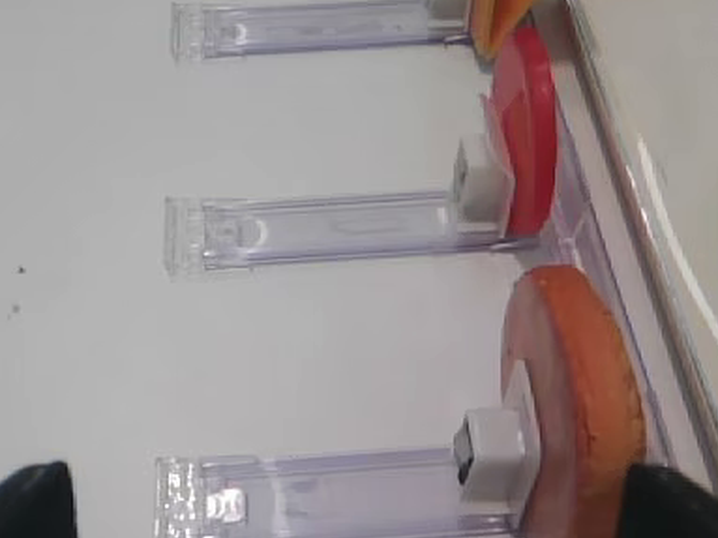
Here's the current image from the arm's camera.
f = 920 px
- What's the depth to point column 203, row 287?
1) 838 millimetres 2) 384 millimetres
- 2)
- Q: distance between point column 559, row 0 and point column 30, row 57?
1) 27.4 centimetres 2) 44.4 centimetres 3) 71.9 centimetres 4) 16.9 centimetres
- 1)
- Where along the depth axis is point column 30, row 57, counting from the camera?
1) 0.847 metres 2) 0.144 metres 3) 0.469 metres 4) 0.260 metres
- 3)
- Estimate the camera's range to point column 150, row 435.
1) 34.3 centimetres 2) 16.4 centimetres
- 1)
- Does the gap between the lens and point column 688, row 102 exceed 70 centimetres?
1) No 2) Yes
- 1)
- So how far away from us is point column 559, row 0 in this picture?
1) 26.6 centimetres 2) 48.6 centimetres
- 2)
